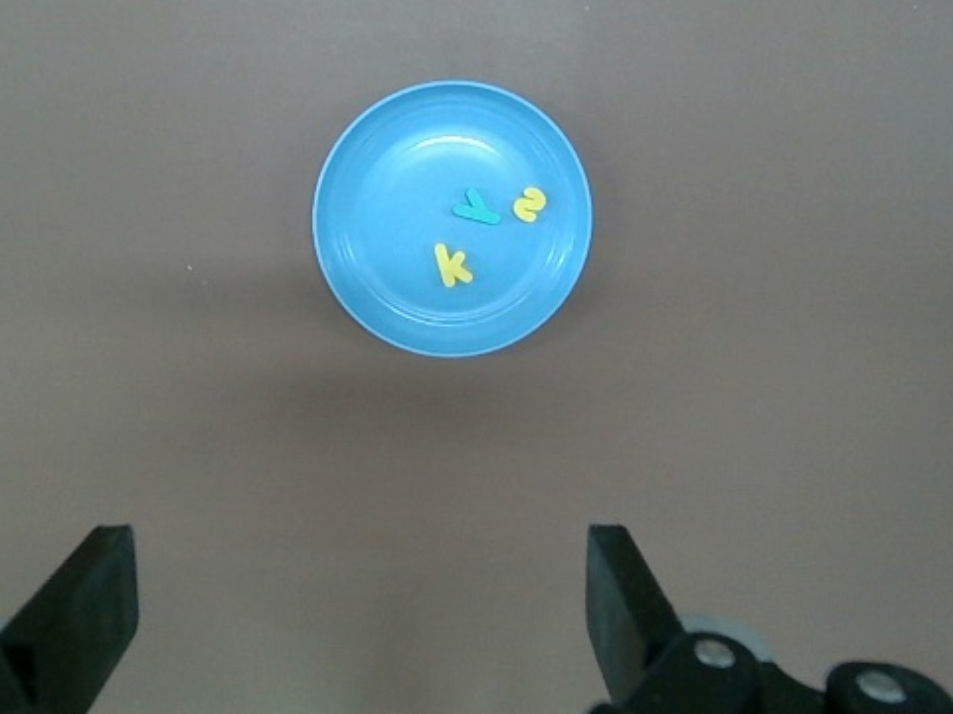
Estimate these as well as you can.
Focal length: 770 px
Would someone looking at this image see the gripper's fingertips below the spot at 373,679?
No.
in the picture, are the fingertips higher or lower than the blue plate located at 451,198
In the picture, the fingertips appear lower than the blue plate located at 451,198.
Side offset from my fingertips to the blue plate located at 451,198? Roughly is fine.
The left-right offset of the blue plate located at 451,198 with respect to the end effector is 4 cm to the right.
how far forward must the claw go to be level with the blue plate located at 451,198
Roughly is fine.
Moving straight along its axis, the tool tip reaches the level of the blue plate located at 451,198 after 40 cm.
